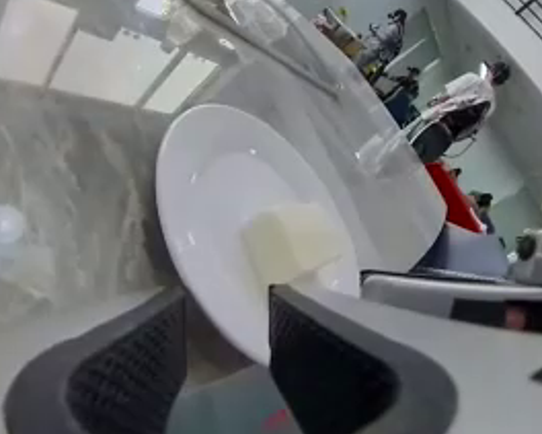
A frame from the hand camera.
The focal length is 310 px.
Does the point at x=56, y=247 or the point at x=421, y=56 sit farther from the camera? The point at x=421, y=56.
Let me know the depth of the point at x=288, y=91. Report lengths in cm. Roughly 32.7 centimetres.
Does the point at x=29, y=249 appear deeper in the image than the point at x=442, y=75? Nope.
